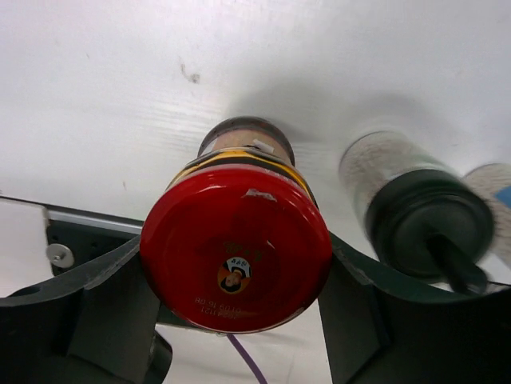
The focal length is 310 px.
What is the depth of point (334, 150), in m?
0.254
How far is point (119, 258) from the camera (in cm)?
10.2
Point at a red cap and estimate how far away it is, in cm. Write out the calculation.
Location: (236, 247)
Edges: (154, 290), (316, 208)
Size in pixels = √((316 - 154)² + (290 - 208)²) = 182 px
Actual size ≈ 6.4 cm
Distance = focal length × actual size / size in pixels = 310 × 6.4 / 182 = 10.9 cm
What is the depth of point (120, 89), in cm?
24.5
